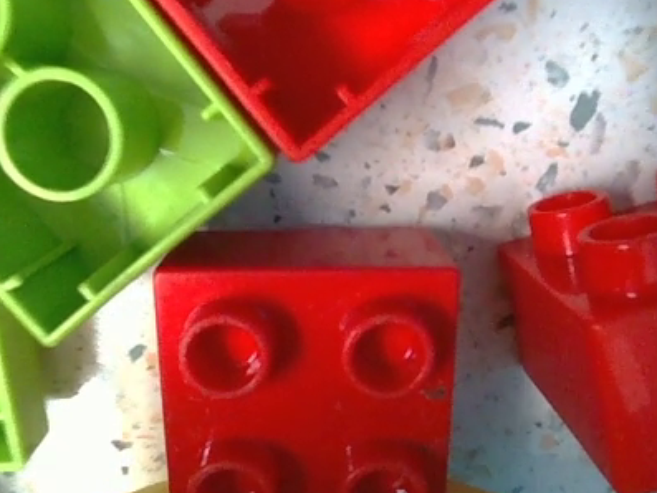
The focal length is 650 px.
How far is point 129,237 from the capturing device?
0.083m

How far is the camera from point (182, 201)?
8.2cm

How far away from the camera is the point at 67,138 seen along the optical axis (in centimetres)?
7.6

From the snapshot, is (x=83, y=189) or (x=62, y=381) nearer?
(x=83, y=189)

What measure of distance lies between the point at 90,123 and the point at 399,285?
42 millimetres

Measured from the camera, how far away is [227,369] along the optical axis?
68 millimetres

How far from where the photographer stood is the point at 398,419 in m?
0.071

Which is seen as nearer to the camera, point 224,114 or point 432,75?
point 224,114

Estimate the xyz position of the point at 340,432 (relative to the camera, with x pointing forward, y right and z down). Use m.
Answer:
(0.071, 0.001, 0.021)

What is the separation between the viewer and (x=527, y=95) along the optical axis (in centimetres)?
8.4

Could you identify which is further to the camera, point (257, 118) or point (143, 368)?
point (143, 368)

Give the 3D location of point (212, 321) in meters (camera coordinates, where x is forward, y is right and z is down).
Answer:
(0.064, -0.012, 0.008)

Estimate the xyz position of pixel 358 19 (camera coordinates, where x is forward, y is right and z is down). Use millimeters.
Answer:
(80, 4, -27)

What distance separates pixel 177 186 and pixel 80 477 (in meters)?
0.049

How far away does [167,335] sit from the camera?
0.068 metres

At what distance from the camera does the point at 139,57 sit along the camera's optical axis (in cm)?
7.8

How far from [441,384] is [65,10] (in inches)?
2.35

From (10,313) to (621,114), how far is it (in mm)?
83

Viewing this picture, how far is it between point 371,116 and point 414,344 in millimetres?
32

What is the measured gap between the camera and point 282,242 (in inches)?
3.06
